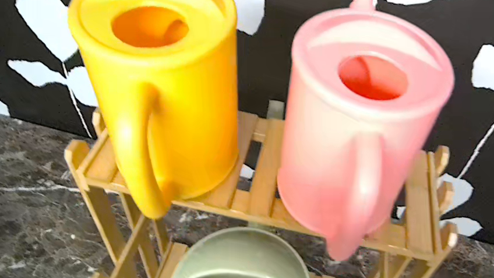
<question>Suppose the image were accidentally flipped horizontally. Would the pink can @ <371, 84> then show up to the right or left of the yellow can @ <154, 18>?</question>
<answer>left</answer>
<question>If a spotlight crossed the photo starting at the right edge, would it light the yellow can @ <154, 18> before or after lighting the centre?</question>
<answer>after</answer>
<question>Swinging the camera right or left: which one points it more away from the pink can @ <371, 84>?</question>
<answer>left</answer>
